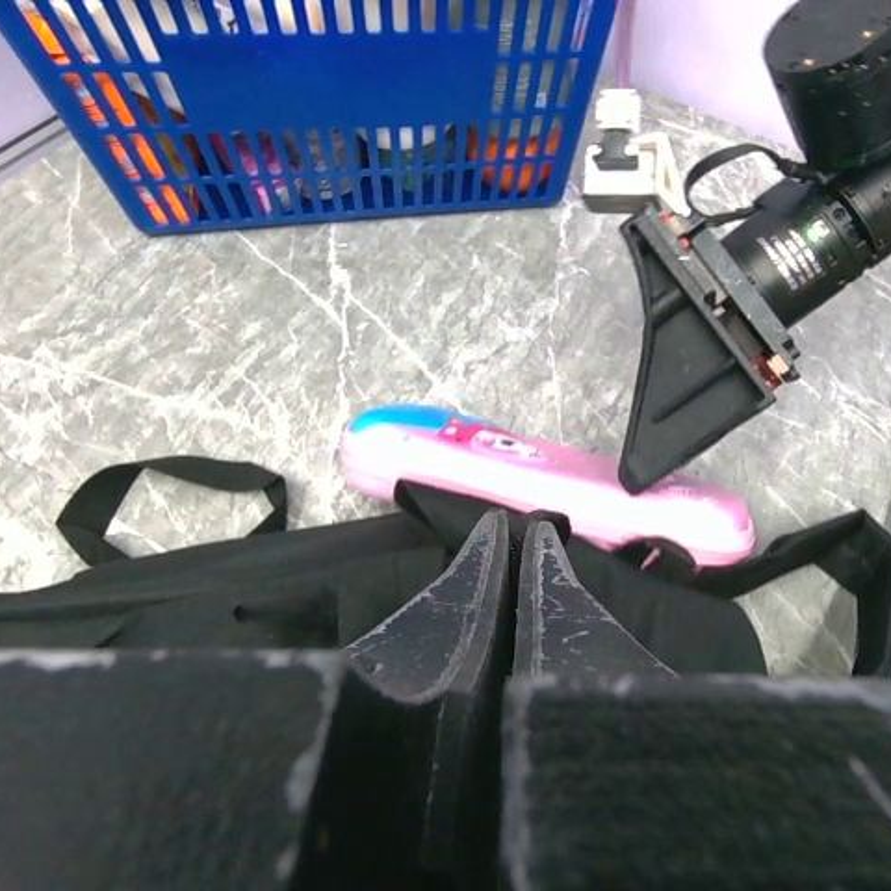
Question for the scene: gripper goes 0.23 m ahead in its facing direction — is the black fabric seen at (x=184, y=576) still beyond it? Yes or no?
No.

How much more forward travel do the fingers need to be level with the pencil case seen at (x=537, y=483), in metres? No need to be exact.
0.14 m.

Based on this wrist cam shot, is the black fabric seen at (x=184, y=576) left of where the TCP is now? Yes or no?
Yes.

